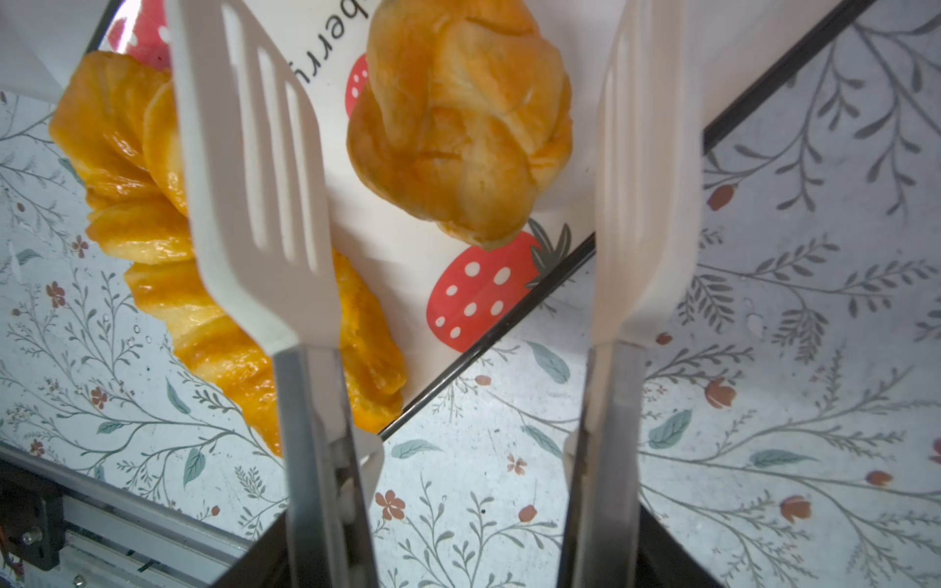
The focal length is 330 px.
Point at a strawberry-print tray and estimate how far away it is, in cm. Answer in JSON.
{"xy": [456, 292], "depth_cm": 16.6}
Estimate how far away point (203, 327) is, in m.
0.155
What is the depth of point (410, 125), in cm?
12.0
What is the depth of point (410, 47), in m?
0.110
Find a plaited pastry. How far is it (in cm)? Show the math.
Pixel: (458, 139)
Opposite edges: (349, 124), (571, 124)
Size in the image = 571 - 349 = 222 px
Physical size ≈ 8.3 cm
Depth = focal length * physical size / size in the image = 330 * 8.3 / 222 = 12.3 cm
